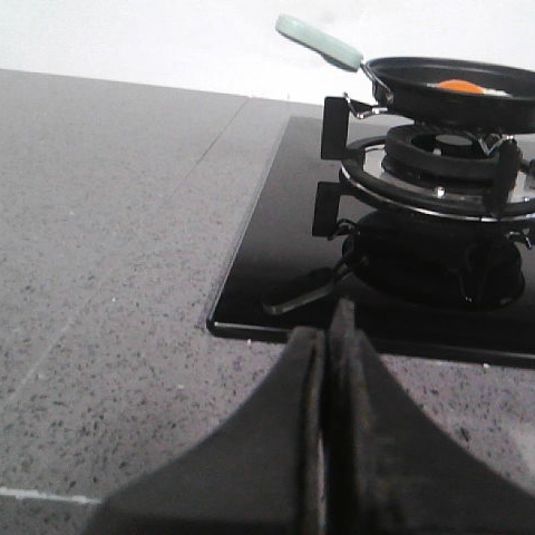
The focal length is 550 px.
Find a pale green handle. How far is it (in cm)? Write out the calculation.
Location: (290, 27)
Edge pixels: (277, 21), (360, 63)
Apparent size = √((360 − 277)² + (63 − 21)²) = 93 px
Real size ≈ 6.2 cm
Depth = focal length × real size / apparent size = 550 × 6.2 / 93 = 36.7 cm
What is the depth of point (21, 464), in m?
0.17
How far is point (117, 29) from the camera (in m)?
0.67
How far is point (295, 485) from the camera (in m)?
0.06
